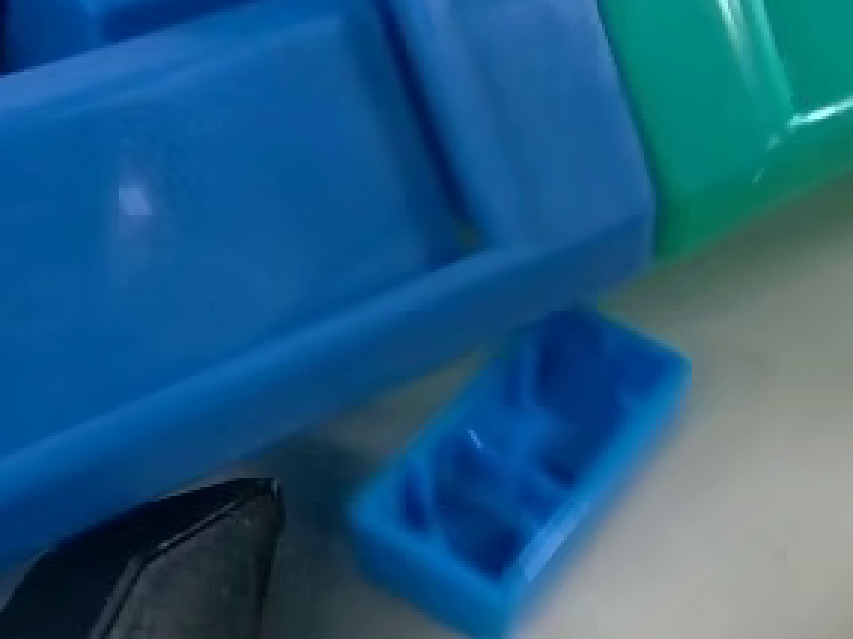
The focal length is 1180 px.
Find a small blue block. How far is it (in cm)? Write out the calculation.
Pixel: (508, 482)
Opposite edges: (408, 598), (618, 327)
Span in the image = sqrt((618 - 408)^2 + (598 - 327)^2) = 343 px
Physical span ≈ 3.0 cm
Distance = focal length * physical span / span in the image = 1180 * 3.0 / 343 = 10.3 cm
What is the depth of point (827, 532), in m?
0.11
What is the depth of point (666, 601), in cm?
10.8
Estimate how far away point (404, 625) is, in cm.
10.6
